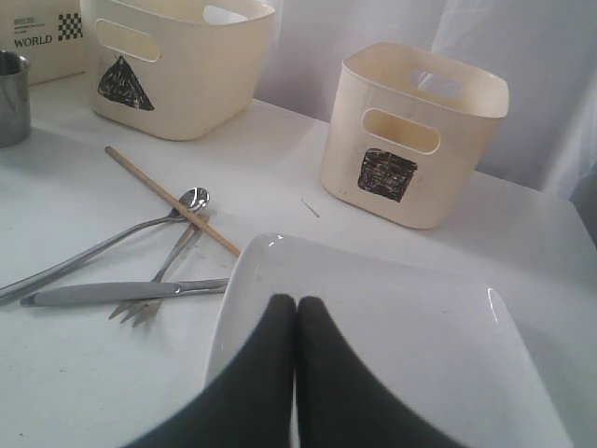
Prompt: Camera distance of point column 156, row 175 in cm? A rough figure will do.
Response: about 49 cm

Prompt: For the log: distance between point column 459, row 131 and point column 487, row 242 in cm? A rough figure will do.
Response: about 16 cm

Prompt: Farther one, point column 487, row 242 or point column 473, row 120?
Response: point column 487, row 242

